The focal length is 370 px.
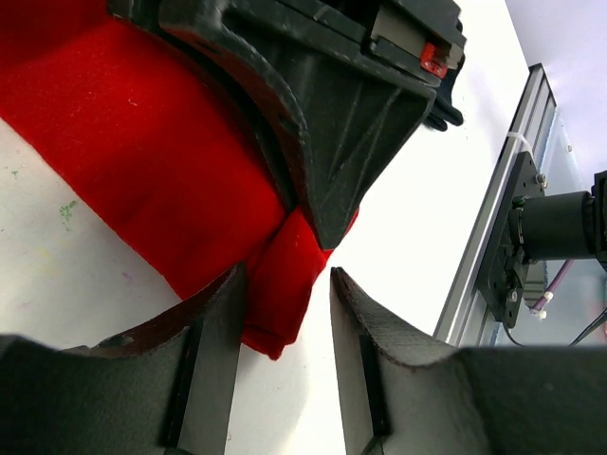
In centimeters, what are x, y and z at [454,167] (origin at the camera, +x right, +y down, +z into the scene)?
(13.1, -5.4, 31.6)

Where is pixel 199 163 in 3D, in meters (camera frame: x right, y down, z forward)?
(-0.041, -0.027, 0.148)

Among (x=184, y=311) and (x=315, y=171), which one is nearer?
(x=184, y=311)

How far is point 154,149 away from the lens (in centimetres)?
13.8

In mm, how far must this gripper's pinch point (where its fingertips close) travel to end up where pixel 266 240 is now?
21

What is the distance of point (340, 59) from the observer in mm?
100

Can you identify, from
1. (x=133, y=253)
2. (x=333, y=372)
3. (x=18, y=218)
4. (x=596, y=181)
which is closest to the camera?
(x=18, y=218)

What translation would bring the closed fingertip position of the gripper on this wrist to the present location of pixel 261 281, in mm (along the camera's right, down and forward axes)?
(-11, 3, 2)

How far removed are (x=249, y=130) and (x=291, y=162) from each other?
0.073 ft

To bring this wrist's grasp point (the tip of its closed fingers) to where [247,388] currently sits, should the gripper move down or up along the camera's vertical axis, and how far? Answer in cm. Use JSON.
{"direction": "down", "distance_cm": 5.2}

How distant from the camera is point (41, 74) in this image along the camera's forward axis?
119 mm

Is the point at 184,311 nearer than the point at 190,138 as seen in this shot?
Yes

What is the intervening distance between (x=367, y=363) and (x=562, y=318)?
532 mm

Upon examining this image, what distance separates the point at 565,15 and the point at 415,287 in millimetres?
451

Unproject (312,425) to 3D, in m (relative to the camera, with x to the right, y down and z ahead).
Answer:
(0.005, 0.098, 0.186)

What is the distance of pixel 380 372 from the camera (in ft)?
0.19

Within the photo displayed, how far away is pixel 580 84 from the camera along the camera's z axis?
1.680 ft

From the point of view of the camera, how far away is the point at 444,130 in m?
0.29

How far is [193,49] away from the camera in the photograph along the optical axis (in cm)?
11.1

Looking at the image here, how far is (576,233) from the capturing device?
0.32 metres

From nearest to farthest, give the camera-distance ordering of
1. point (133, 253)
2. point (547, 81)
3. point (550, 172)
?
point (133, 253), point (550, 172), point (547, 81)

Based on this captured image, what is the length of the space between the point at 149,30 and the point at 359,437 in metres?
0.12

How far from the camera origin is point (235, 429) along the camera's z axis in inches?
6.18

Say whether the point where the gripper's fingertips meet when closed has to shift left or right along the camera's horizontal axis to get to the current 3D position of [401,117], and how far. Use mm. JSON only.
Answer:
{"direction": "right", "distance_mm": 44}

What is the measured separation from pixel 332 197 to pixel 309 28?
7.0 centimetres

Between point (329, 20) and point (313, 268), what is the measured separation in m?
0.09

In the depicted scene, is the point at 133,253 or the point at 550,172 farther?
the point at 550,172
